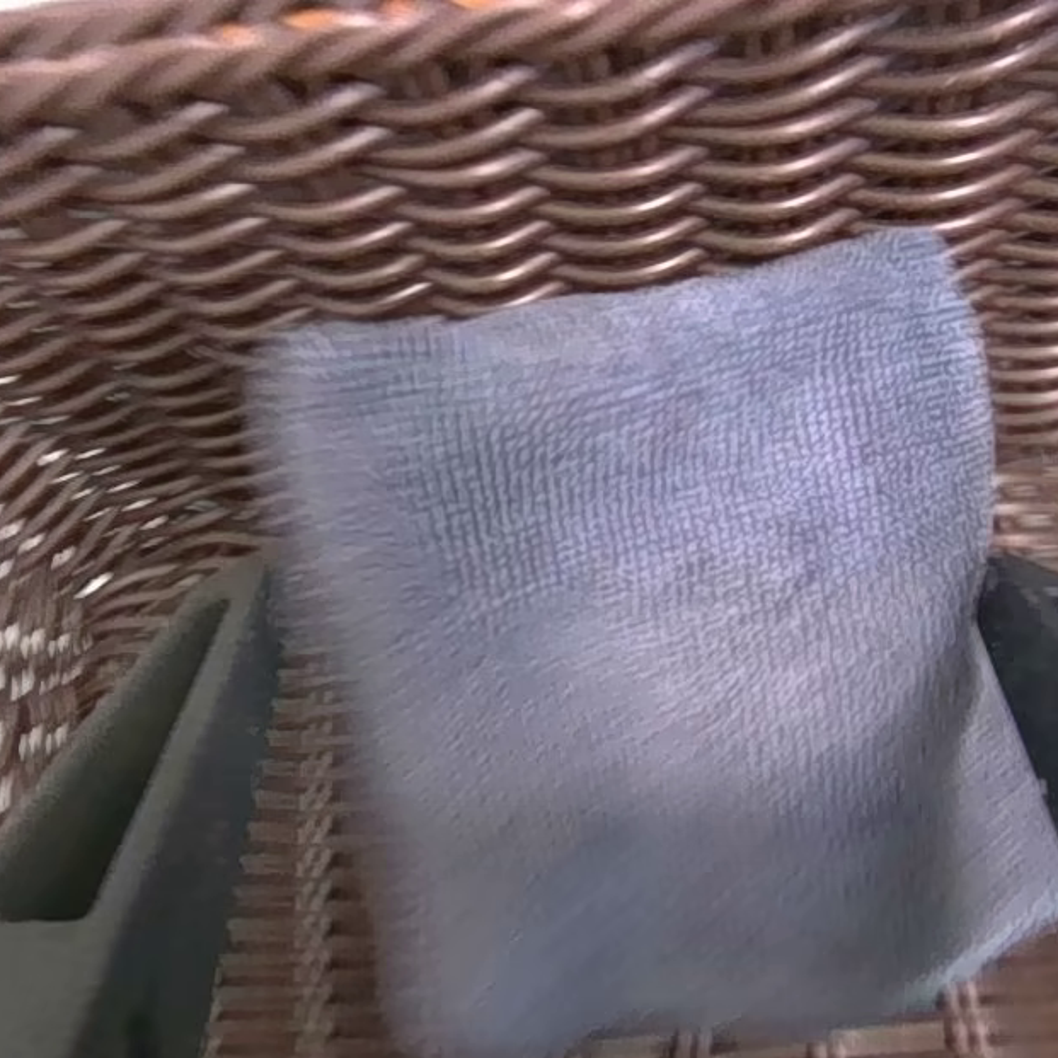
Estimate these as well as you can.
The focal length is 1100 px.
[request] How wide must the gripper open to fit around the grey cloth?
[reply] roughly 7.8 cm
[request] Could you estimate how far the grey cloth is from the camera?
[reply] roughly 13.5 cm
